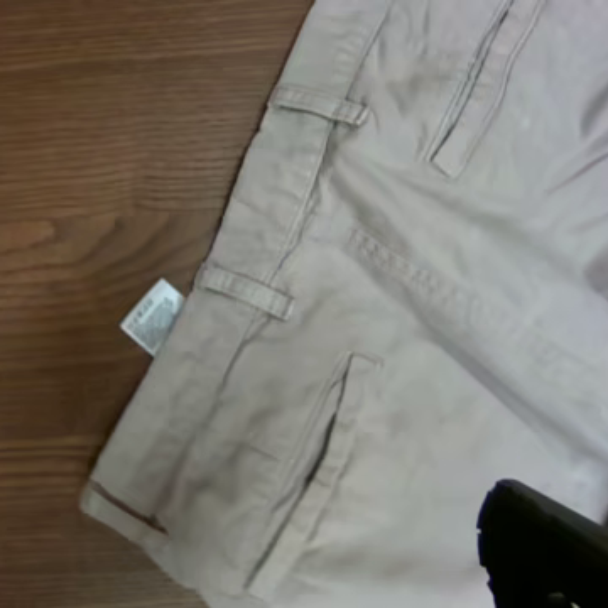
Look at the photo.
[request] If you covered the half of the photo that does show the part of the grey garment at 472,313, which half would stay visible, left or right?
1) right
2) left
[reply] 2
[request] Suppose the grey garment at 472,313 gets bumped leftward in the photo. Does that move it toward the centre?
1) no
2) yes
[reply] 2
